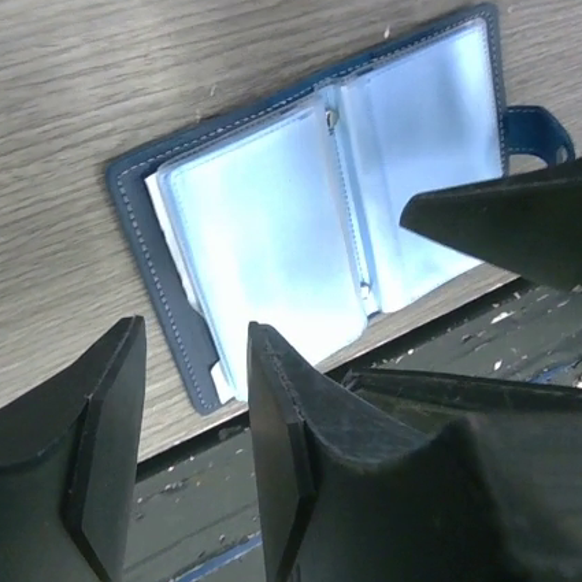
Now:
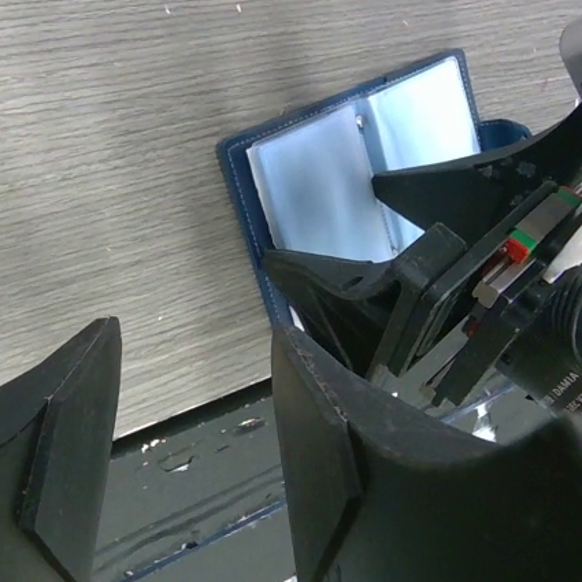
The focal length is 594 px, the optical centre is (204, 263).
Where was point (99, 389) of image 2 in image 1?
on the gripper
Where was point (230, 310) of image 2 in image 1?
hidden
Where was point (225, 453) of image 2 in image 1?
[144, 523]
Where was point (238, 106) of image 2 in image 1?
[142, 87]
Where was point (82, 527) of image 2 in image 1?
on the gripper
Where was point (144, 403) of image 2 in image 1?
hidden
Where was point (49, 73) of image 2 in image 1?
out of view
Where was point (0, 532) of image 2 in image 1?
on the gripper
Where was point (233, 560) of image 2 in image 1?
out of view
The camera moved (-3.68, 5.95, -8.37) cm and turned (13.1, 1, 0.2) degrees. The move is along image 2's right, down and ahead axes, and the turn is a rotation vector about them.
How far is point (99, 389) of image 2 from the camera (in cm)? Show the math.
In image 1: it moves with the camera, so can't triangulate
Depth by eye: about 11.9 cm
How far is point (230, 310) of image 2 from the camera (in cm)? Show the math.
In image 1: hidden, so can't triangulate
Depth by eye: about 27.6 cm
